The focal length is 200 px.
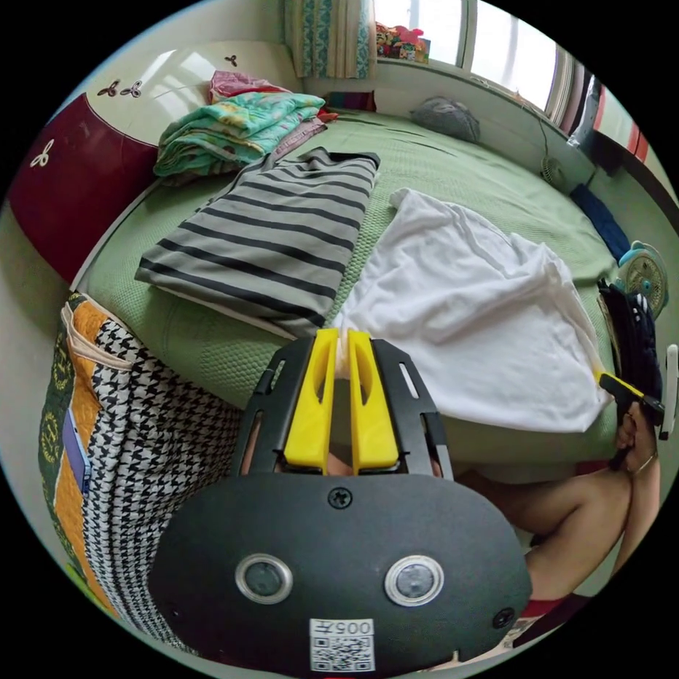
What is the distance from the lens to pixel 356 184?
0.28 metres

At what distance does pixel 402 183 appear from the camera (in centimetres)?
35.9

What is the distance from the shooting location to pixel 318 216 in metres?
0.26

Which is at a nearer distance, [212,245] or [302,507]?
[302,507]

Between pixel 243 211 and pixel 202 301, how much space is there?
0.15m

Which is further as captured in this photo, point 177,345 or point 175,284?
point 177,345

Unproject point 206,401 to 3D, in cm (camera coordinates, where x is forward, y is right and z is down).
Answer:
(40.1, -30.6, 14.0)

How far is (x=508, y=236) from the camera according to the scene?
1.004 feet

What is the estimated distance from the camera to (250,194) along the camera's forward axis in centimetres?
25.9

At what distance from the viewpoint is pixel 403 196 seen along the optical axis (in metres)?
0.29

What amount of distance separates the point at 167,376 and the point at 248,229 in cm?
30.3

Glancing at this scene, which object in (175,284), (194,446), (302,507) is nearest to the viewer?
(302,507)

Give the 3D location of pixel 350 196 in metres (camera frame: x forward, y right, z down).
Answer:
(0.273, 0.016, -0.222)

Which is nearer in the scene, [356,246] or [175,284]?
[175,284]

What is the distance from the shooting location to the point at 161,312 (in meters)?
0.24

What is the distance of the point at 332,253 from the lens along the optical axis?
253 mm

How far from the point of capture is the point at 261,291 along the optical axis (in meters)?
0.22

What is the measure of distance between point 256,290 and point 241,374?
0.11 metres

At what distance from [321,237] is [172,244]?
21.2 cm

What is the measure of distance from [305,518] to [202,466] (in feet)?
1.84

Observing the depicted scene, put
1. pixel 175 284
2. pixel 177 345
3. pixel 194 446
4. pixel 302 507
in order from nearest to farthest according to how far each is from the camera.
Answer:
pixel 302 507, pixel 175 284, pixel 177 345, pixel 194 446

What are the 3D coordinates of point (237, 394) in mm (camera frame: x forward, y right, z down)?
(249, -136, 73)

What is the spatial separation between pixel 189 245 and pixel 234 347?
0.513ft
